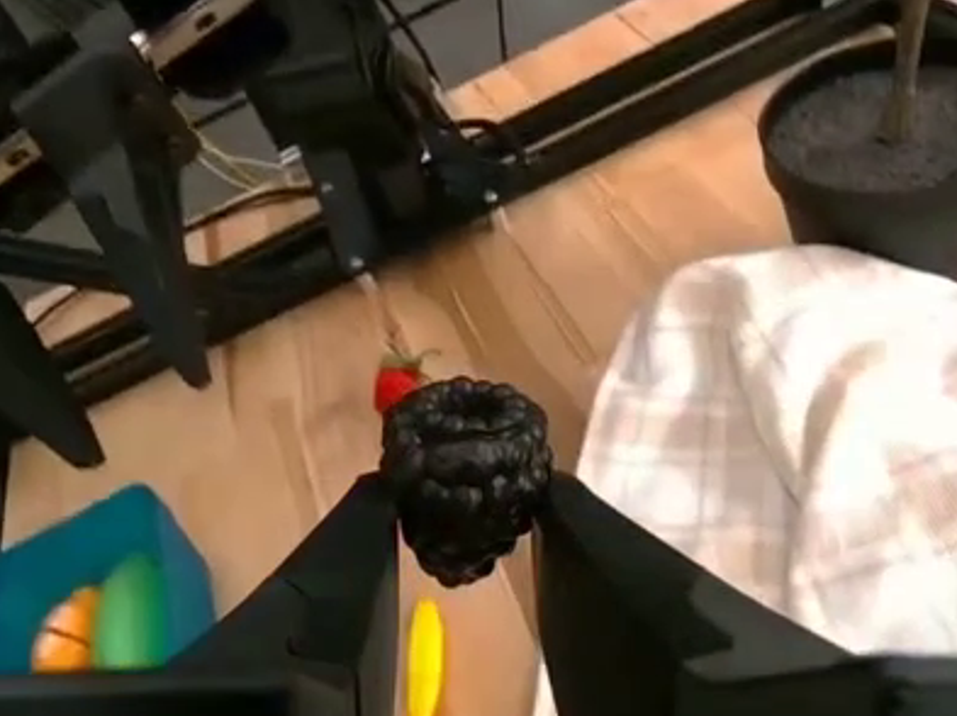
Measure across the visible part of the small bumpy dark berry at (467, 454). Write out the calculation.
True size: about 2.5 cm
Endpoints: (442, 381), (502, 556)
Size in pixels = sqrt((502 - 442)^2 + (556 - 381)^2) = 185 px
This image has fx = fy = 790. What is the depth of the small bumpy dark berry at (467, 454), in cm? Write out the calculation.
Depth = focal length * true size / size in pixels = 790 * 2.5 / 185 = 10.7 cm
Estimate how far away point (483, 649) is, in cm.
38.0
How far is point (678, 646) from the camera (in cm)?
6.1
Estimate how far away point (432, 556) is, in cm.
10.2
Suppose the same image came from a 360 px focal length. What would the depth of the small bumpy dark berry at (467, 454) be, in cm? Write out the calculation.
Depth = focal length * true size / size in pixels = 360 * 2.5 / 185 = 4.9 cm
